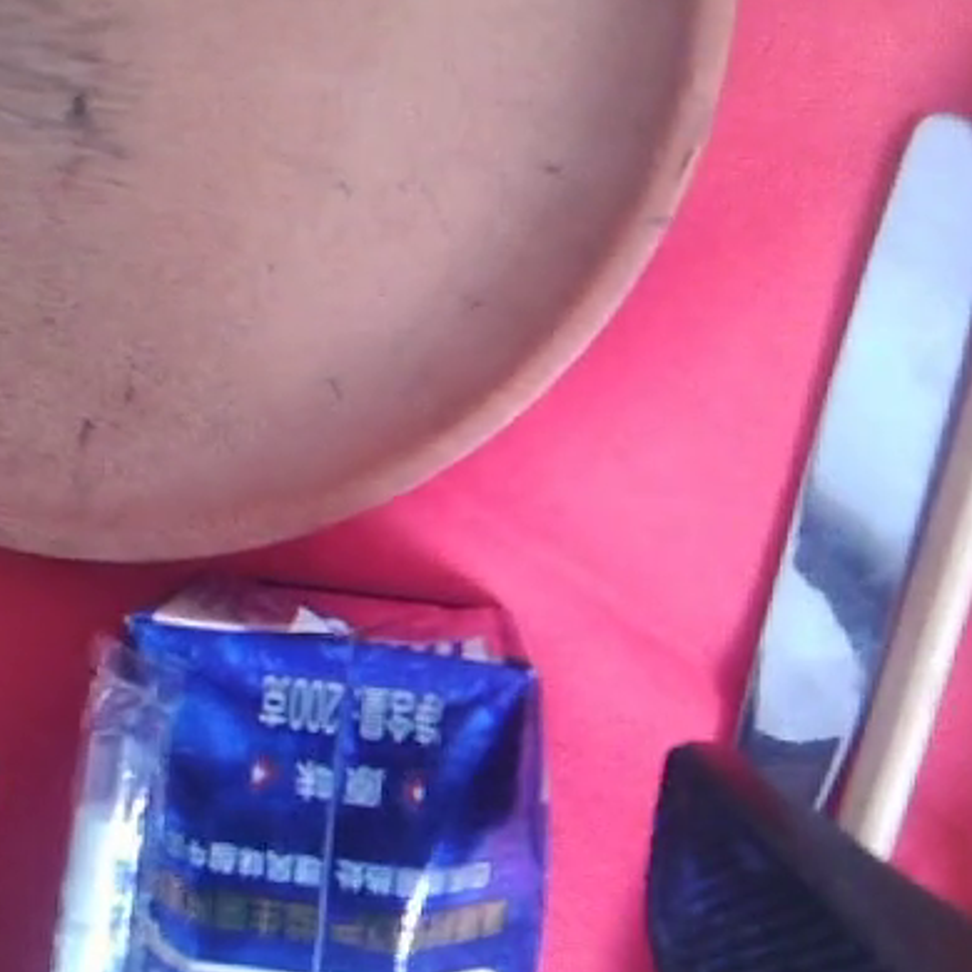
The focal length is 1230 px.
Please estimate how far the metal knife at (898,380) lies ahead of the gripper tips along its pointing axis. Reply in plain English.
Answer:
Depth-wise, along the approach, the metal knife at (898,380) lies in front of the fingers by 0.049 m.
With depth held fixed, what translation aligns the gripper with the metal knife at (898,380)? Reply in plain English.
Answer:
The lateral and vertical move bringing the gripper in line with the metal knife at (898,380) is 0.073 m to the right and 0.032 m up.
